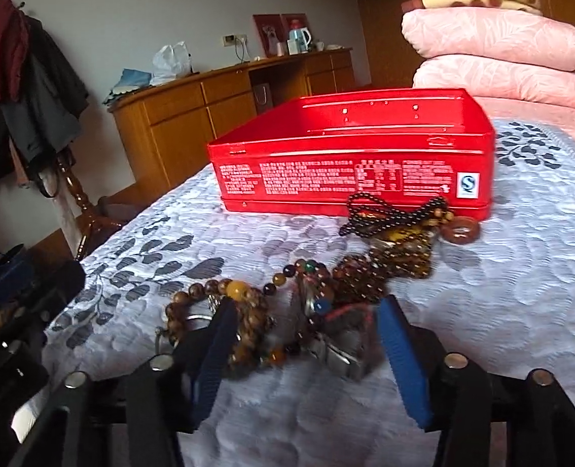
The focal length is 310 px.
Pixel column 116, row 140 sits 168.6 cm from the camera.
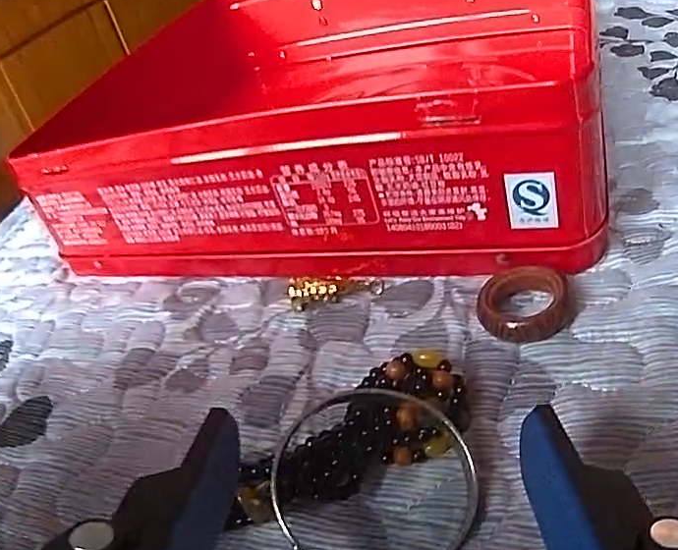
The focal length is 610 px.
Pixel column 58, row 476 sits 17.8 cm from the camera.
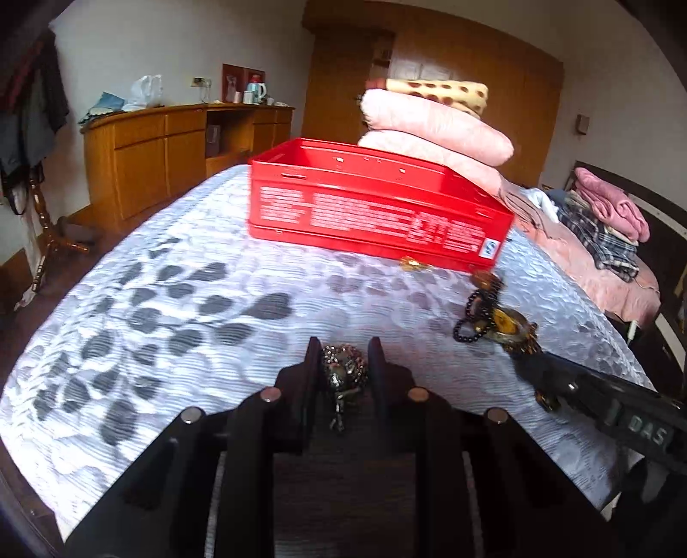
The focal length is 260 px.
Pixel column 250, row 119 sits 187.5 cm from the camera.
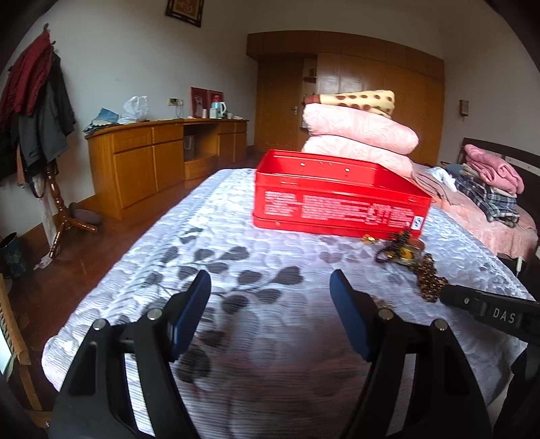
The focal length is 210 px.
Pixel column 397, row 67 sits 223.9 cm from the camera.
